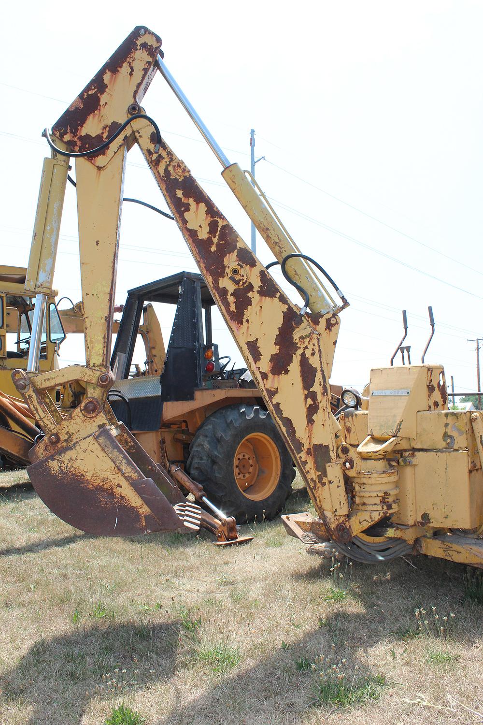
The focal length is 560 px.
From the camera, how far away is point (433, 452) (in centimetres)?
379

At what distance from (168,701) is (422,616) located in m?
1.59

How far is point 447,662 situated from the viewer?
9.29ft

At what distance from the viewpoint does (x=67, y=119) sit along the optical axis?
11.2ft

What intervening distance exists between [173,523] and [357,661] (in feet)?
3.89

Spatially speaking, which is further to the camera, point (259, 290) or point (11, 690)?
point (259, 290)

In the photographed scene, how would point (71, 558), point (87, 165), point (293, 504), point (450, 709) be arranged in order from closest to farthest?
point (450, 709) → point (87, 165) → point (71, 558) → point (293, 504)

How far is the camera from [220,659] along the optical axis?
2.92 metres

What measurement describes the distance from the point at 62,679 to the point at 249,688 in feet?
3.08

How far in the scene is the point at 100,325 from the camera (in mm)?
3246

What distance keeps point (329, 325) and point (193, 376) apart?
8.73 ft

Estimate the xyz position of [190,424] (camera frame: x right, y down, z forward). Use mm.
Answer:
(-578, 698, 6324)

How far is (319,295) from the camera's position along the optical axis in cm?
377

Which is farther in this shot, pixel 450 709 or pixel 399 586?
pixel 399 586

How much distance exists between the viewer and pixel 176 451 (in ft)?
21.0

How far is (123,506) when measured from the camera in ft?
9.79

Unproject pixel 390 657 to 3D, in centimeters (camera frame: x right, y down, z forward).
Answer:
(78, 154, 295)

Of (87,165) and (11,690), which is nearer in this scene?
(11,690)

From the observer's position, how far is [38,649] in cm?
309

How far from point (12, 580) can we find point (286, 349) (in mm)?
2734

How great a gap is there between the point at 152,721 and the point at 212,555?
2.31 metres

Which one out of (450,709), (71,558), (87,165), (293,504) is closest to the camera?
(450,709)

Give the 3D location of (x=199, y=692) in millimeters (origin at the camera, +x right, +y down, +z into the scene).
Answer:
(-199, 1569, 2678)
